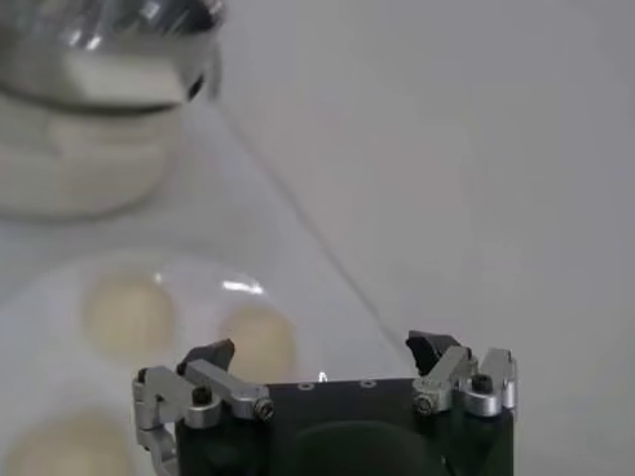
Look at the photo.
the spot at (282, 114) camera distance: 65.1 centimeters
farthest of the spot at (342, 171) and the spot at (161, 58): the spot at (342, 171)
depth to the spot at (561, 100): 41.1 centimeters
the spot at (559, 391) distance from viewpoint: 45.7 centimeters
